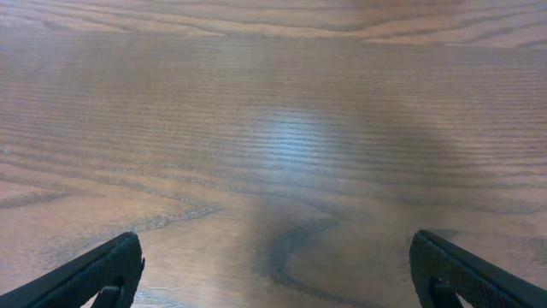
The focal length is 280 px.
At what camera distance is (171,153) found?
216mm

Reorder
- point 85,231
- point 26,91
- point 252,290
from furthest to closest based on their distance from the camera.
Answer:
point 26,91 → point 85,231 → point 252,290

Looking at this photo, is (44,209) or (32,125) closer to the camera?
(44,209)

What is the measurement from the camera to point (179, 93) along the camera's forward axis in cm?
24.5

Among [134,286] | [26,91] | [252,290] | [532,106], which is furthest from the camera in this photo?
[26,91]

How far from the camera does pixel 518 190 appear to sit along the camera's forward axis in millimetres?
190

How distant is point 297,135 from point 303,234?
77 mm

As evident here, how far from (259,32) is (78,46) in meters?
0.187

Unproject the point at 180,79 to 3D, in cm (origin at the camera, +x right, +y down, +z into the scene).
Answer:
(-8.3, -6.7, 25.3)

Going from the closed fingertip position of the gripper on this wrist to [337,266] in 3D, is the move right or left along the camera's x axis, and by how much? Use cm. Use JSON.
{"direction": "right", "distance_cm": 4.1}

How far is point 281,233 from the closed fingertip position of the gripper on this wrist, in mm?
90

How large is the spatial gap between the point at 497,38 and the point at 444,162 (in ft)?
0.524

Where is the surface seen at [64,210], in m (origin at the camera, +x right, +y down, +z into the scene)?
(-0.148, 0.041, 0.196)

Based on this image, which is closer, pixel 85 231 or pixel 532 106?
pixel 85 231

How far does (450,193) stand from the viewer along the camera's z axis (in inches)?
7.52

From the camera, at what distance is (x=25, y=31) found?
29.8cm

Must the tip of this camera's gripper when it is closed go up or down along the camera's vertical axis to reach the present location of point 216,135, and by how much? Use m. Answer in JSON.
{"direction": "up", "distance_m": 0.049}

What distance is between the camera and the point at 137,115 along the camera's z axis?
0.236 meters

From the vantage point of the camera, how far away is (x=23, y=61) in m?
0.275

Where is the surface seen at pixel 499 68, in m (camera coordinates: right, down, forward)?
(0.204, -0.075, 0.245)

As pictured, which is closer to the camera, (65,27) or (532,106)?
(532,106)

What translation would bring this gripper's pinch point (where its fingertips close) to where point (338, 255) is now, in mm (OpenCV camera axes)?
(43, 30, 80)

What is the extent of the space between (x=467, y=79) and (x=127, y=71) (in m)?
0.309

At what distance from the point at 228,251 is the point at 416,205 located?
5.12 inches

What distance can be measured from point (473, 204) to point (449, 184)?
0.75 inches

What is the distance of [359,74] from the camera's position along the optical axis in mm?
248

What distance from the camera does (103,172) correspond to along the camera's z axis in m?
0.210
